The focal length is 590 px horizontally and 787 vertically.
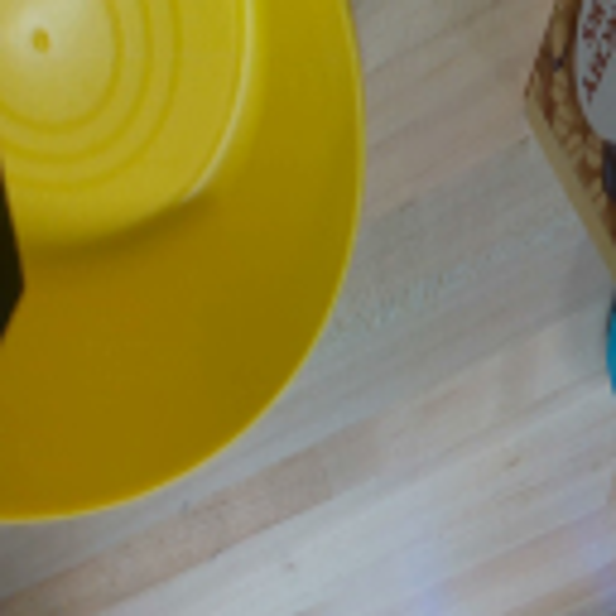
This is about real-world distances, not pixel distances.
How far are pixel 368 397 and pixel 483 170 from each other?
0.259ft

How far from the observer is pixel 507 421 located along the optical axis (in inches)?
9.96

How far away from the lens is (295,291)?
0.130m

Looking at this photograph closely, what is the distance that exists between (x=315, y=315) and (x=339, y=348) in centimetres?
8.0

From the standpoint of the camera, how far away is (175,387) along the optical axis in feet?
0.458

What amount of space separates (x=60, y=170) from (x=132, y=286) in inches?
1.04

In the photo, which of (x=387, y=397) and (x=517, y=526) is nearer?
(x=387, y=397)

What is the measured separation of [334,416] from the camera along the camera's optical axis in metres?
0.225

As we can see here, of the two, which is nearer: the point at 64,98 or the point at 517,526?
the point at 64,98

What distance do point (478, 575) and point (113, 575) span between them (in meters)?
0.200

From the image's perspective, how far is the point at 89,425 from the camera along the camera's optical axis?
0.451 ft

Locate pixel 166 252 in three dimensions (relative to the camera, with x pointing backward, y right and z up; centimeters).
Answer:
(-15.1, -3.6, 1.0)

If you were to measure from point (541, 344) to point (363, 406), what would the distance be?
0.230 feet

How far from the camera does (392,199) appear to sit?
0.172 metres

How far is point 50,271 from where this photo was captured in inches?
5.84

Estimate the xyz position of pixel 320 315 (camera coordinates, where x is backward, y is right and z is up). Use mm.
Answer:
(-124, 2, -1)

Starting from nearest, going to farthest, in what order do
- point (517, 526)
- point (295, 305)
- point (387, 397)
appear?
1. point (295, 305)
2. point (387, 397)
3. point (517, 526)

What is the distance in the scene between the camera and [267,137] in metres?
0.140

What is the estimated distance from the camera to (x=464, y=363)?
22.4 centimetres

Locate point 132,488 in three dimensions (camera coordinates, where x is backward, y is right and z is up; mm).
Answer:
(-132, -39, -30)

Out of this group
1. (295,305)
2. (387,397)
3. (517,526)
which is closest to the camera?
(295,305)

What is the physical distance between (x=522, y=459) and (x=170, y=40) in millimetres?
214

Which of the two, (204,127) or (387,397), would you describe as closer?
(204,127)
